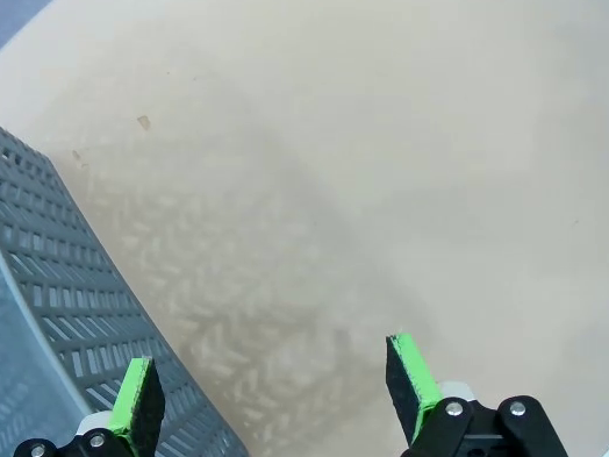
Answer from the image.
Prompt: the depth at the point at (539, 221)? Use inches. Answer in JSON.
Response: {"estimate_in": 9.9}

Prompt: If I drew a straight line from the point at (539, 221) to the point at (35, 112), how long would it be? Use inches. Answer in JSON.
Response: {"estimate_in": 15.4}

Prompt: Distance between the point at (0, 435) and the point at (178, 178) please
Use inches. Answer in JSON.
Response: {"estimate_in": 10.1}

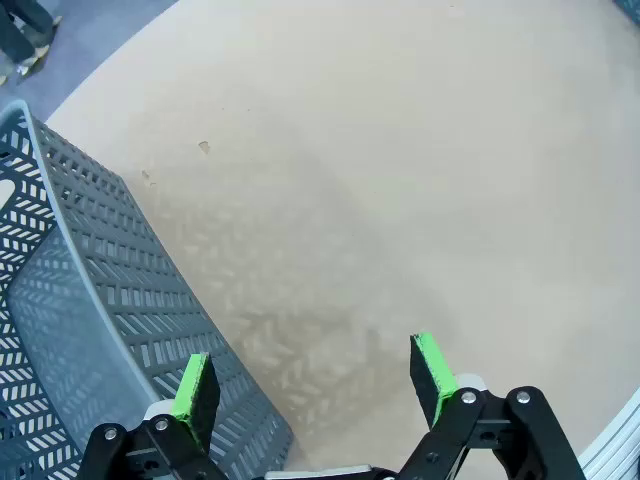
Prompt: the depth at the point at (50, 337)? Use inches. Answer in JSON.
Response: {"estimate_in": 10.6}

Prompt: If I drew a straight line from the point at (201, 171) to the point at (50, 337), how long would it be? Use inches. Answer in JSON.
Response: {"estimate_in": 8.6}

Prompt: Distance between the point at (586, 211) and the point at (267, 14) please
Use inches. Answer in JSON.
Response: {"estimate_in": 13.3}

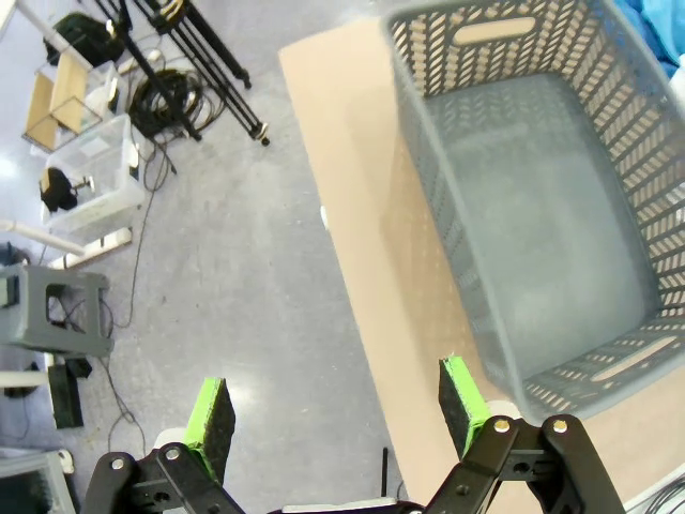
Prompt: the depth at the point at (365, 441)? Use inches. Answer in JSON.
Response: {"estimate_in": 44.4}

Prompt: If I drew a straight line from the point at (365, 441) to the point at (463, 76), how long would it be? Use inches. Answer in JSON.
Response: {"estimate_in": 43.0}

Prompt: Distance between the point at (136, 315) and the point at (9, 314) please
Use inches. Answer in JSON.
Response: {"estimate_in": 20.4}

